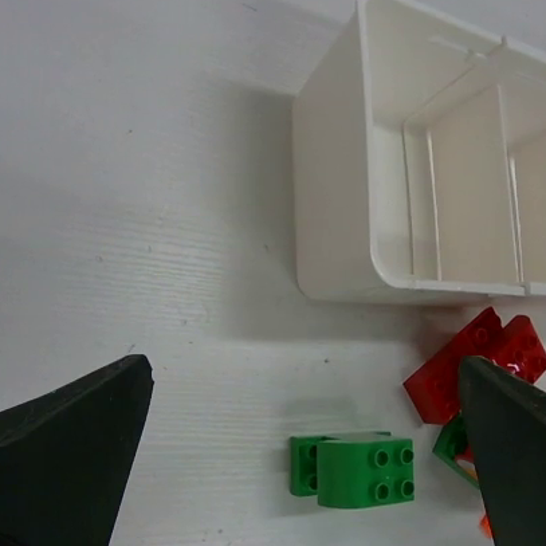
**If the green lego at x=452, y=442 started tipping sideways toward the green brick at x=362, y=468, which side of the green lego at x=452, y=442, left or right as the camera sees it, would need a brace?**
left

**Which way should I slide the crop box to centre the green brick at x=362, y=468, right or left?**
right

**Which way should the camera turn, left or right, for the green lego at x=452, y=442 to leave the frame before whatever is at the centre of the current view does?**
left

